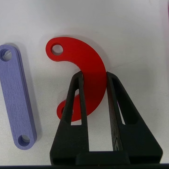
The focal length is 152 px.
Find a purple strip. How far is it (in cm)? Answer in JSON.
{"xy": [15, 96], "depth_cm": 12.3}
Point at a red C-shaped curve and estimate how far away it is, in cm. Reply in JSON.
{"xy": [85, 58], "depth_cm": 11.5}
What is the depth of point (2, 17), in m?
0.126
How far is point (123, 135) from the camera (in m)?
0.073
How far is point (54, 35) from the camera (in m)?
0.126
